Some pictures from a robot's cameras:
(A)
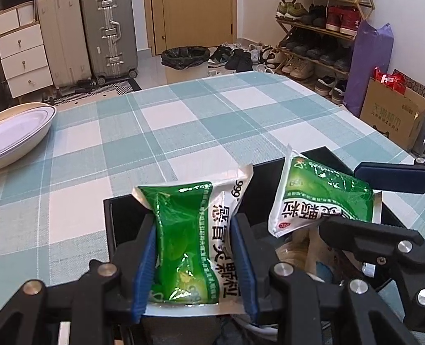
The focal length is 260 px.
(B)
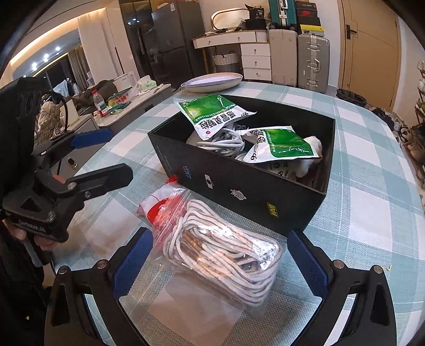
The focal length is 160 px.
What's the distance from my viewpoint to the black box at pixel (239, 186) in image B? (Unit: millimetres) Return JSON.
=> {"result_mm": 131}
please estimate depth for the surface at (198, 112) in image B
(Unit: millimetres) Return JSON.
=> {"result_mm": 165}
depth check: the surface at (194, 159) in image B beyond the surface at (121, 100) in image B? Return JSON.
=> {"result": false}
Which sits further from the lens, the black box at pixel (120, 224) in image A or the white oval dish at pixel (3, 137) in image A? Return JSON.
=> {"result": "white oval dish"}
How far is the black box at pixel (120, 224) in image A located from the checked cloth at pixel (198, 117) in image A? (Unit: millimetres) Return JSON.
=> {"result_mm": 262}
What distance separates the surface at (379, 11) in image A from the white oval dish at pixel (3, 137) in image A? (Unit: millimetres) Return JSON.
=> {"result_mm": 1751}
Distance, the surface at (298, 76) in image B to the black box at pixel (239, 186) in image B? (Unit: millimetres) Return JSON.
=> {"result_mm": 1890}
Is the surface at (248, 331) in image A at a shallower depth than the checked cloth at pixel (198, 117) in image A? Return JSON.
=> {"result": true}
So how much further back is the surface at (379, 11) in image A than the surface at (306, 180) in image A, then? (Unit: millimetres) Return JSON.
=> {"result_mm": 885}
